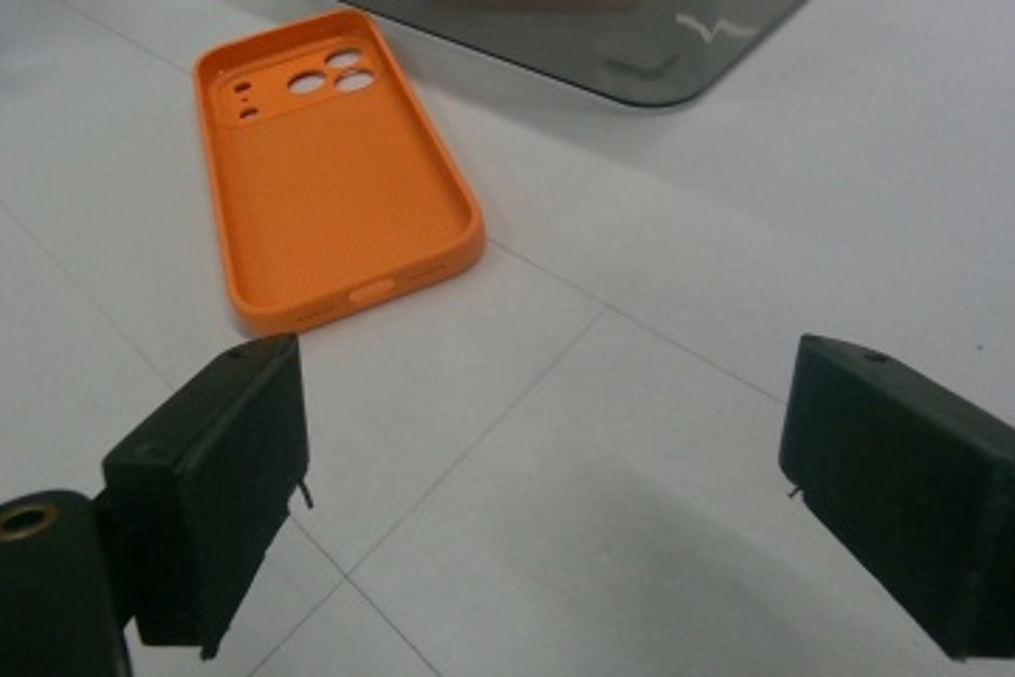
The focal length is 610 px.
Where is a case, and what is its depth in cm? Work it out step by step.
Position in the image: (328, 170)
Endpoints: (216, 204), (435, 131)
Size in the image = √((435 − 216)² + (204 − 131)²) = 231 px
Actual size ≈ 7.7 cm
Depth = focal length × actual size ÷ size in the image = 610 × 7.7 ÷ 231 = 20.3 cm
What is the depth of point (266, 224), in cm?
20.0
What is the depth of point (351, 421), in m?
0.155
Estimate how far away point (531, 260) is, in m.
0.178
